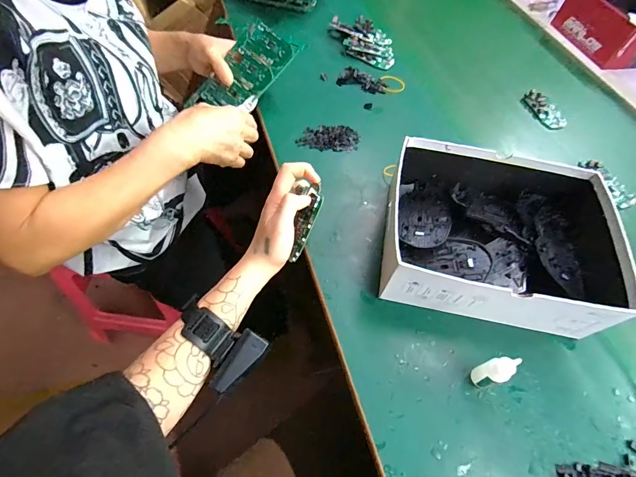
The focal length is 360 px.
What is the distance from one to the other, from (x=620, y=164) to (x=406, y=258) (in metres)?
0.465

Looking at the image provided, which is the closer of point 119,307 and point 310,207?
point 310,207

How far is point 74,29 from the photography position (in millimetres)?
402

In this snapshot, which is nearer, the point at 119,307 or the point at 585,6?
the point at 585,6

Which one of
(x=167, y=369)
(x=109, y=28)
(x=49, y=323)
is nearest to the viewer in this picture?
(x=167, y=369)

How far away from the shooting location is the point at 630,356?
418mm

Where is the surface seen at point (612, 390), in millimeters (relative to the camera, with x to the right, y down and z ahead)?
(327, 169, 397)

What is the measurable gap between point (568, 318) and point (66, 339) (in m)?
1.561

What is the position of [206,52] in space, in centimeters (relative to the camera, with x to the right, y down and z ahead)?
(-18.1, -30.2, 57.9)

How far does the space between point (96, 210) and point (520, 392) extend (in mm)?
514

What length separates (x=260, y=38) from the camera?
1.888 feet

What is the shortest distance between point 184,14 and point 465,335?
0.909 metres

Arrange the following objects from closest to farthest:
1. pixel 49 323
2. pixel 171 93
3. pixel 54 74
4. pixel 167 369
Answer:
pixel 167 369
pixel 54 74
pixel 171 93
pixel 49 323

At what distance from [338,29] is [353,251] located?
0.500 m

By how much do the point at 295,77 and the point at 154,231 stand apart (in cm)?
36.5

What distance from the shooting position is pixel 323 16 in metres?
0.764

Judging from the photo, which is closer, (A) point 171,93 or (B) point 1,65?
(B) point 1,65

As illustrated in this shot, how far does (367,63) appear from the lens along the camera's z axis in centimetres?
67.7

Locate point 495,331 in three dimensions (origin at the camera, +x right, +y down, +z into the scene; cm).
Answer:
(20.4, 10.6, 40.9)

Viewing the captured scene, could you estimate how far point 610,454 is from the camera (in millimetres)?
353

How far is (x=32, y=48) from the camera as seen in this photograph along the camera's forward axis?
36.1cm

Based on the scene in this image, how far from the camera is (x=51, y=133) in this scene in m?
0.423

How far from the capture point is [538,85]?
73.9 cm
